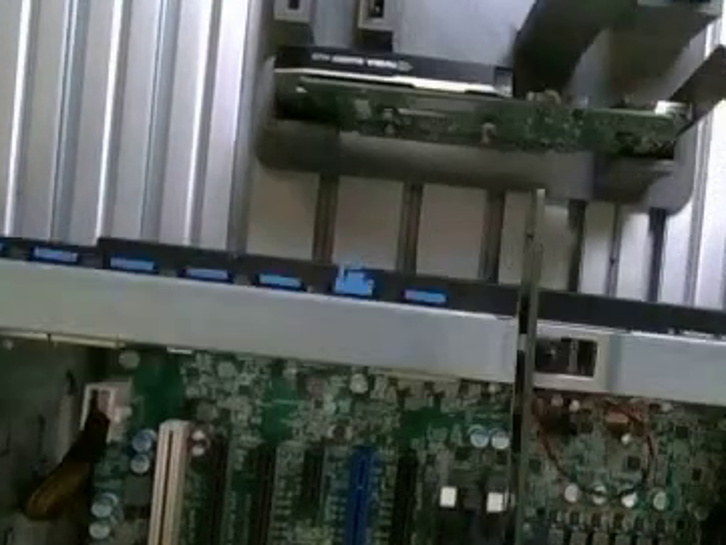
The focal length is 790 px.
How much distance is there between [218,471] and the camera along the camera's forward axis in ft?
1.148

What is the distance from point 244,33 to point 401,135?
93mm

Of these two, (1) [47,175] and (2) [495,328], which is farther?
(1) [47,175]

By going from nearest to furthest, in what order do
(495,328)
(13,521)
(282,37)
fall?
(495,328), (13,521), (282,37)

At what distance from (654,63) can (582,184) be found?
0.218 ft

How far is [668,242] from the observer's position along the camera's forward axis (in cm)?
37.7

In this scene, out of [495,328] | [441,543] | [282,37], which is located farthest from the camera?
[282,37]

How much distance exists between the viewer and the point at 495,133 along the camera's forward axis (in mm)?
333

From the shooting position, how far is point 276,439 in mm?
357

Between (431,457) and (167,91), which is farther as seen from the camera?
(167,91)

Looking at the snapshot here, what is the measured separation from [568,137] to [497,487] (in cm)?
15.4

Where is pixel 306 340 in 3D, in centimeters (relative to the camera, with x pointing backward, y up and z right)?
(-20.4, -1.8, -1.4)

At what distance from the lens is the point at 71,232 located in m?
0.379

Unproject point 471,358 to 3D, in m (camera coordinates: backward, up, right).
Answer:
(-0.203, -0.023, 0.028)

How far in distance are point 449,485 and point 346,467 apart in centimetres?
4.7

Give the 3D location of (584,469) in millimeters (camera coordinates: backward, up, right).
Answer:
(-353, -91, 102)

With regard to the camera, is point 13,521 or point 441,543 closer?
point 13,521

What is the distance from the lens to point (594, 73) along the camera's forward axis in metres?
0.371

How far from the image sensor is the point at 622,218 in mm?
378

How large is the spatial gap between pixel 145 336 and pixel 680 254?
0.272 meters

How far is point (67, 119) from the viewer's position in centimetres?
38.1

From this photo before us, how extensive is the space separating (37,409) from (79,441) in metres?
0.028

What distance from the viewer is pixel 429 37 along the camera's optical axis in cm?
37.2
